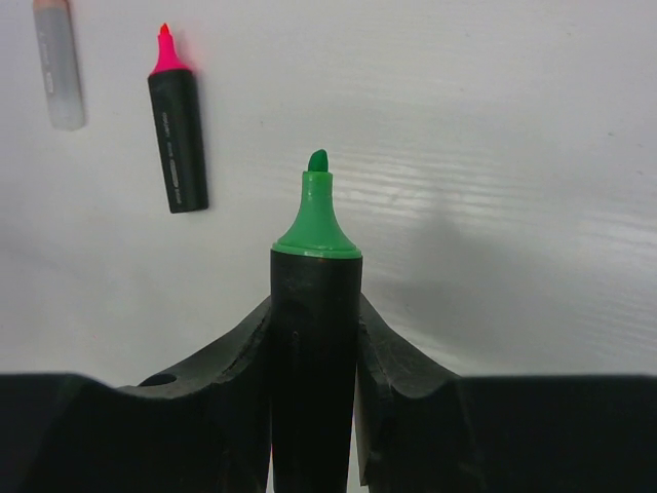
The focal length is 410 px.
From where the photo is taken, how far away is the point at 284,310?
0.11 m

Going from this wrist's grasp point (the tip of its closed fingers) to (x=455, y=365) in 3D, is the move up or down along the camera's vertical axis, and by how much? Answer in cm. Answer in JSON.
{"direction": "down", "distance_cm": 2.9}

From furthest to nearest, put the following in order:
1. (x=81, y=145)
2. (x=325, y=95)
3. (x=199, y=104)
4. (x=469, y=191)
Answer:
1. (x=81, y=145)
2. (x=199, y=104)
3. (x=325, y=95)
4. (x=469, y=191)

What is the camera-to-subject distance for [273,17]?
0.19 m

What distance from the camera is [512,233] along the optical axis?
0.505 feet

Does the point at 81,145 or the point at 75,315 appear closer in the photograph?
the point at 81,145

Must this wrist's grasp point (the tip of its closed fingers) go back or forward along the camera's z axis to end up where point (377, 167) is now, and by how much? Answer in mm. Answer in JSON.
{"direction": "forward", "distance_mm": 27}

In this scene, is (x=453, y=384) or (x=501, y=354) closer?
(x=453, y=384)

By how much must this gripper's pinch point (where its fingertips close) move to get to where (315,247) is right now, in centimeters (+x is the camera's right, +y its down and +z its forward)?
(0.1, -2.0, -4.2)

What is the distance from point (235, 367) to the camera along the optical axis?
0.08 meters

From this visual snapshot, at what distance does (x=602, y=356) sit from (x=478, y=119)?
3.86 inches

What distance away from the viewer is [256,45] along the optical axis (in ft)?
0.65

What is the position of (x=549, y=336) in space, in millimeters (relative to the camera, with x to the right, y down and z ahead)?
(83, 33, 152)

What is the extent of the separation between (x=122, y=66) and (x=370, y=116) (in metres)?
0.17

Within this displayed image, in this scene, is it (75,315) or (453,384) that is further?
(75,315)

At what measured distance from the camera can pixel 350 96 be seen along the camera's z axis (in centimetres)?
17.9

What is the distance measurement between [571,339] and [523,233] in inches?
1.68

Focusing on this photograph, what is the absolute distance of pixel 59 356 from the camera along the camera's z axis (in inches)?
12.48

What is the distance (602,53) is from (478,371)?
123 millimetres

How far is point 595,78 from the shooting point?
0.447 feet

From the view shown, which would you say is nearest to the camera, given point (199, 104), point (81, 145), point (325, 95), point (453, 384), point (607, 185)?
point (453, 384)

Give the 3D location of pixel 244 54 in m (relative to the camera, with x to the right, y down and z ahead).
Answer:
(-0.043, -0.098, 0.203)

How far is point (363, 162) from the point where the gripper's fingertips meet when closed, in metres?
0.07

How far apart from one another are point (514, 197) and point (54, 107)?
29.2 centimetres

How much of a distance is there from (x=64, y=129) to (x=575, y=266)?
0.32m

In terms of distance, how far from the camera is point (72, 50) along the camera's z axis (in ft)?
0.85

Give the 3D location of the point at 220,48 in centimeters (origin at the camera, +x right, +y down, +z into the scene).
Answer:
(-5.7, -10.4, 21.0)
